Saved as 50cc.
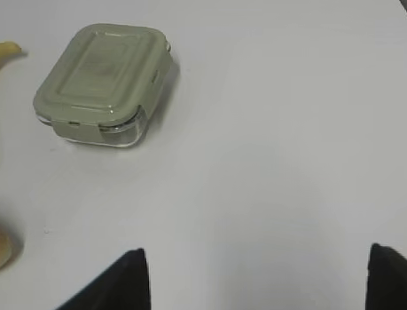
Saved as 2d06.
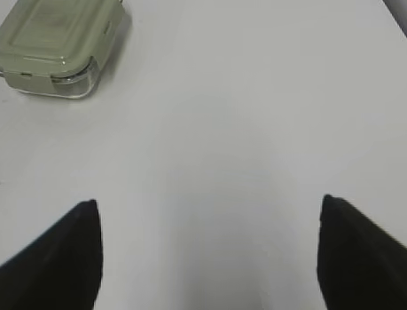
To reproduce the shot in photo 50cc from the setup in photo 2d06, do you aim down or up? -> up
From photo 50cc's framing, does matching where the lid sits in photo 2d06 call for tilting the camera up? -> no
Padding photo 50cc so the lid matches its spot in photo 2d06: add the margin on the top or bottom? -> bottom
